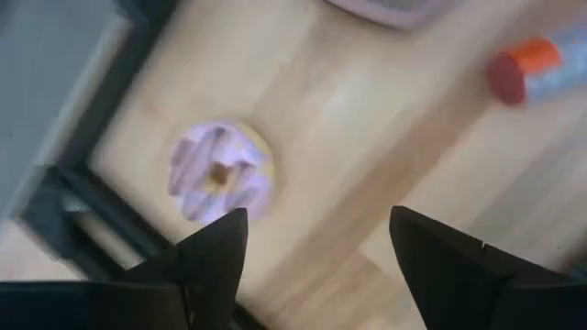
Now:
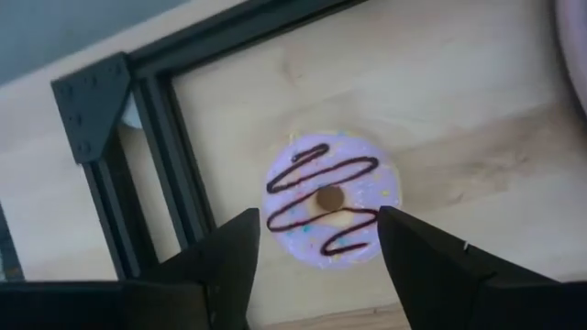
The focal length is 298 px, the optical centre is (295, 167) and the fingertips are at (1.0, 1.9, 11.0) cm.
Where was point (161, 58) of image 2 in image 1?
[66, 153]
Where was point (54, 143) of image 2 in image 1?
[39, 260]
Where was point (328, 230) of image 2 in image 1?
[225, 195]
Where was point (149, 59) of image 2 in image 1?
[61, 159]
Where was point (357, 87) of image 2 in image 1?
[205, 86]
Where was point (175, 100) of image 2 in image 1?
[96, 176]
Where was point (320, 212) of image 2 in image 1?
[212, 186]
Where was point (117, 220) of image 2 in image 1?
[98, 273]
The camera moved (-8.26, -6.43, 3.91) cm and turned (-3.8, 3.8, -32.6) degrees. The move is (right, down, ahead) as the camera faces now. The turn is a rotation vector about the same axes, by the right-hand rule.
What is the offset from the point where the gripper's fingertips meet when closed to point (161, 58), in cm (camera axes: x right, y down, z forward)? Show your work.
Match in image 1: (66, 153)
Lens distortion: small
Without the rotation = (66, 153) rotated by (3.8, -3.8, 32.6) degrees = (82, -3)
Shift in x = 82 − 161 = -79 px
Pixels from centre = 82 − 295 = -213 px
Depth = (focal length × move right − pixels from centre × move ahead) ÷ shift = (298 × (-8.26) − (-213) × 3.91) ÷ (-79) = (-2461.48 − (-832.83)) ÷ (-79) = -1628.65 ÷ (-79) = 20.6 cm
Right of the camera ≈ -9.3 cm
Down from the camera ≈ -7.7 cm
From the fingertips = (right, down, depth) − fingertips = (-9.3, -7.7, 20.6) − (1.0, 1.9, 11.0) = (-10.3, -9.6, 9.6) cm
Would closing now pinch that exact spot? no
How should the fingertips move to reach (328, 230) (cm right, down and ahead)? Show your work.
Match in image 1: (225, 195)
Lens distortion: small
Without the rotation = (225, 195) rotated by (3.8, -3.8, 32.6) degrees = (206, 128)
Shift in x = 206 − 328 = -122 px
Pixels from centre = 206 − 295 = -89 px
Depth = (focal length × move right − pixels from centre × move ahead) ÷ shift = (298 × (-8.26) − (-89) × 3.91) ÷ (-122) = (-2461.48 − (-347.99)) ÷ (-122) = -2113.49 ÷ (-122) = 17.3 cm
Right of the camera = (x − centre x) × depth ÷ focal length = (328 − 295) × 17.3 ÷ 298 = 1.9 cm
Down from the camera = (y − centre y) × depth ÷ focal length = (230 − 167) × 17.3 ÷ 298 = 3.7 cm
From the fingertips = (right, down, depth) − fingertips = (1.9, 3.7, 17.3) − (1.0, 1.9, 11.0) = (0.9, 1.8, 6.3) cm
Would closing now pinch that exact spot? no
